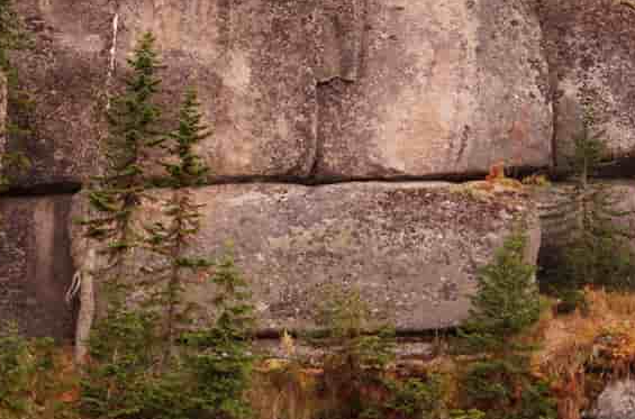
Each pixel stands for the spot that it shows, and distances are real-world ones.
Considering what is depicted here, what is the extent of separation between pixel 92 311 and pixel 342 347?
16.5 ft

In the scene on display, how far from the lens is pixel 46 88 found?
21.3 m

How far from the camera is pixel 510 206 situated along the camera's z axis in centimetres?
1992

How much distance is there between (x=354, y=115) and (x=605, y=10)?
7.32 meters

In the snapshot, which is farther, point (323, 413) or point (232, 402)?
point (323, 413)

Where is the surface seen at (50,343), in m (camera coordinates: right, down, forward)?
(-5.01, 2.51, 18.41)

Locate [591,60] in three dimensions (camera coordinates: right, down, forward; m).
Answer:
(6.52, -3.56, 22.74)

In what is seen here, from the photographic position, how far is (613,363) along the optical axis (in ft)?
58.1

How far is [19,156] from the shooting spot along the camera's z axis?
18933mm

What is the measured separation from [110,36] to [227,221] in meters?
4.41

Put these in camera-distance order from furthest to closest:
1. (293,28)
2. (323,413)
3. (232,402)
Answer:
(293,28) > (323,413) > (232,402)

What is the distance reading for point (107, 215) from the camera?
19.4 meters

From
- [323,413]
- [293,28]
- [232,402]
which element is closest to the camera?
[232,402]

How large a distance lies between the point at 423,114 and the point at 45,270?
28.6 ft

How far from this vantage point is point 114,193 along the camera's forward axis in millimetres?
16949

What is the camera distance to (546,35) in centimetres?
2303

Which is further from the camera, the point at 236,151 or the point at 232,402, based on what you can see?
the point at 236,151

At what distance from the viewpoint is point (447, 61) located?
70.0ft

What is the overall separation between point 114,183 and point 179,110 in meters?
3.33

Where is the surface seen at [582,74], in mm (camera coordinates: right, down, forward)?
(6267, -3188, 22617)

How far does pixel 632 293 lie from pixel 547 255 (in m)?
2.49

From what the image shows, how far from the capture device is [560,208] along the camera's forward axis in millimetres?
21456

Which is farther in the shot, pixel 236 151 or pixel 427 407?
pixel 236 151
